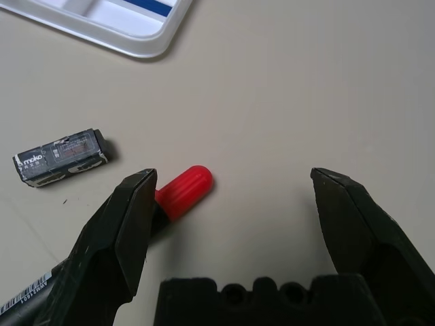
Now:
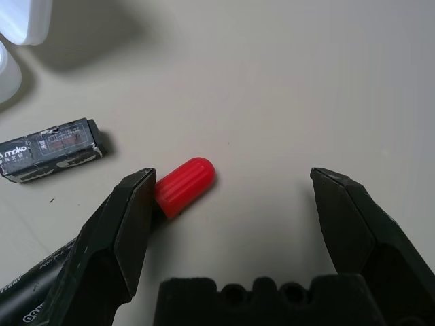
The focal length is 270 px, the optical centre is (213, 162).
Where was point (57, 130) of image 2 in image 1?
[68, 140]
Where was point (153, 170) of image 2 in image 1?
[154, 170]
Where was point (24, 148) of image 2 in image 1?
[40, 156]
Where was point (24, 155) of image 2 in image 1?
[40, 163]
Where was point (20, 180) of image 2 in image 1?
[37, 184]
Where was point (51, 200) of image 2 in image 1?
[64, 202]
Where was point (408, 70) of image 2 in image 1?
[389, 73]
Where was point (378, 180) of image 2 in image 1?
[361, 176]
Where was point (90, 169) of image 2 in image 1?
[97, 173]
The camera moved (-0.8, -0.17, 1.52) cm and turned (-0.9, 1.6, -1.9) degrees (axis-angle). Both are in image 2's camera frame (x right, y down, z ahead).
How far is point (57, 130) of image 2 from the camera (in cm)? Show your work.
Same point in image 1: (68, 140)
Lens distortion: small
Corrected for the turn = (68, 140) rotated by (0.9, -1.6, 1.9) degrees = (59, 130)
Parallax in x = 59 - 57 = 2 px, too small to triangulate
Estimated depth: about 11.9 cm
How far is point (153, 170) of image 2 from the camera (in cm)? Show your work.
Same point in image 1: (154, 170)
Lens distortion: small
Corrected for the turn = (154, 170) rotated by (0.9, -1.6, 1.9) degrees = (146, 164)
Parallax in x = 146 - 153 = -7 px, too small to triangulate
Estimated depth: about 12.0 cm
